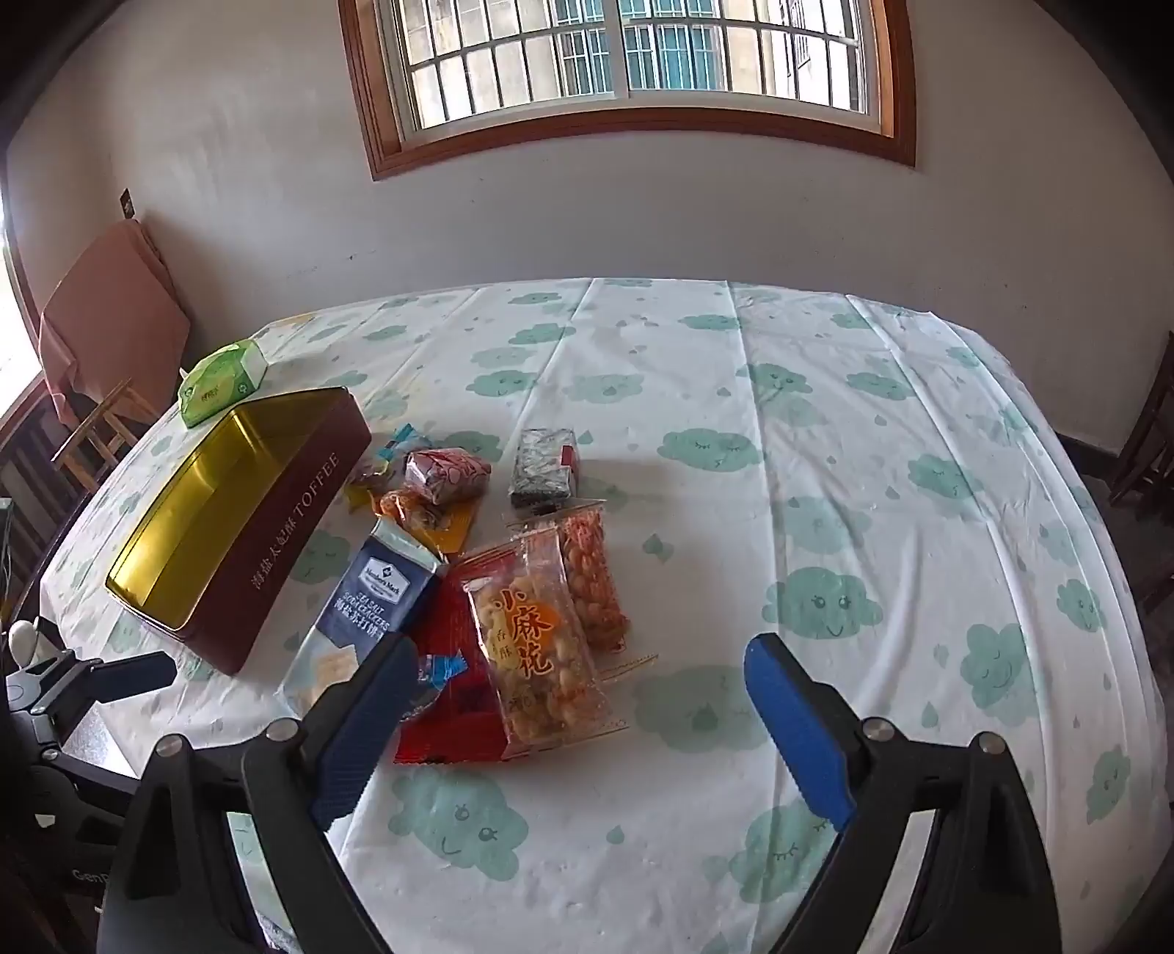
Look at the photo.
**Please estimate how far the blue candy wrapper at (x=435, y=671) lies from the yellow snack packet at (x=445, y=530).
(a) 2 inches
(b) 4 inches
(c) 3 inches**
(b) 4 inches

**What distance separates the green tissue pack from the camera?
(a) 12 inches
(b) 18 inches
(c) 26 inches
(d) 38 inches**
(b) 18 inches

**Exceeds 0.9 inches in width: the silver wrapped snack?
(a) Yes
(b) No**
(a) Yes

